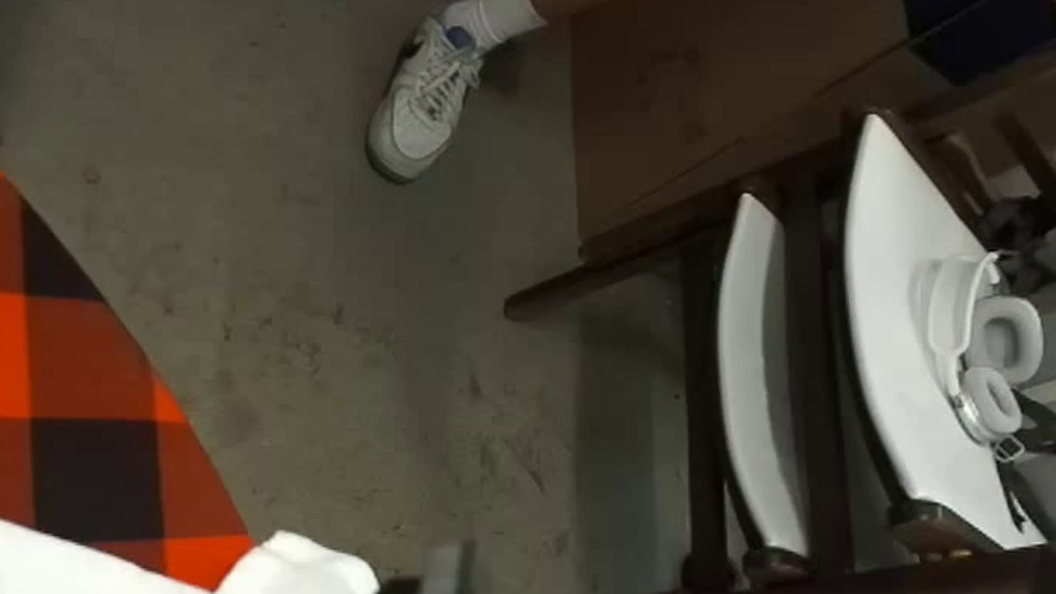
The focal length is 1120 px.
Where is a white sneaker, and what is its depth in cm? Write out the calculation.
Pixel: (422, 104)
Edge pixels: (386, 175), (458, 27)
Span in the image = sqrt((458 - 386)^2 + (175 - 27)^2) = 165 px
Actual span: about 22.5 cm
Depth = focal length * actual span / span in the image = 1120 * 22.5 / 165 = 152.7 cm
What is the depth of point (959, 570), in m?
1.09
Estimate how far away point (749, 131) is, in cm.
151.5
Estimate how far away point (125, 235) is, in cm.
123.6
